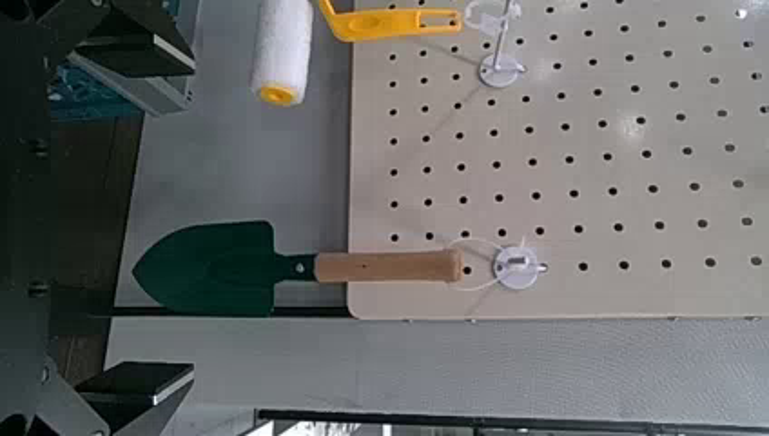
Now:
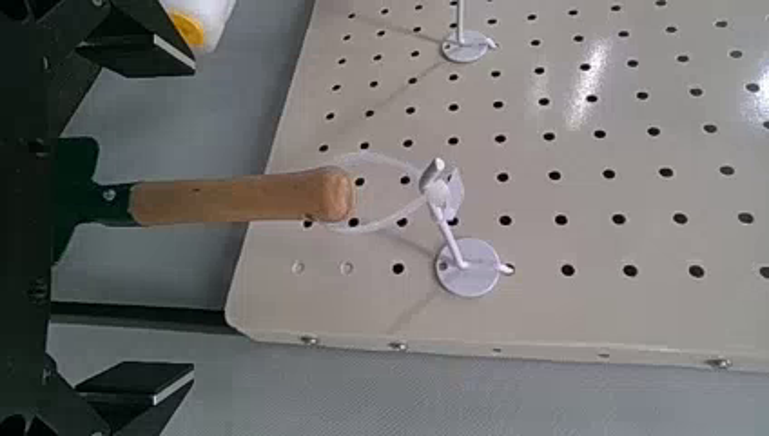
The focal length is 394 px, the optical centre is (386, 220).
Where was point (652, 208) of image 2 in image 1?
[641, 217]
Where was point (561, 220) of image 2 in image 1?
[578, 229]
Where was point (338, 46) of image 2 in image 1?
[386, 67]
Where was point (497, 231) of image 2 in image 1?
[534, 239]
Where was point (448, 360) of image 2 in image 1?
[502, 324]
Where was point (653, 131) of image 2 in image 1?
[646, 153]
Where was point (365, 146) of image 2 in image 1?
[427, 170]
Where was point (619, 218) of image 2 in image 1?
[618, 226]
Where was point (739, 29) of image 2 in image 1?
[719, 55]
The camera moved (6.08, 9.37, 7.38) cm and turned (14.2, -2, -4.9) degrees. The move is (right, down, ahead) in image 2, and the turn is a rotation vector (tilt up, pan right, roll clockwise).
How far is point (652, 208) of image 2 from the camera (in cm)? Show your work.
Match in image 1: (641, 217)
Lens distortion: small
Without the rotation = (641, 217) rotated by (-14.2, 2, 4.9) degrees = (666, 342)
Disparity in y = 342 - 208 = 134 px
Pixels from centre = 342 - 220 = 122 px
Depth = (focal length × move down - pixels from centre × move ahead) / disparity = (394 × 9.37 - 122 × 7.38) / 134 = (3691.78 - 900.36) / 134 = 2791.42 / 134 = 20.8 cm
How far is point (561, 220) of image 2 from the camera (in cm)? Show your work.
Match in image 1: (578, 229)
Lens distortion: small
Without the rotation = (578, 229) rotated by (-14.2, 2, 4.9) degrees = (598, 349)
Disparity in y = 349 - 220 = 129 px
Pixels from centre = 349 - 220 = 129 px
Depth = (focal length × move down - pixels from centre × move ahead) / disparity = (394 × 9.37 - 129 × 7.38) / 129 = (3691.78 - 952.02) / 129 = 2739.76 / 129 = 21.2 cm
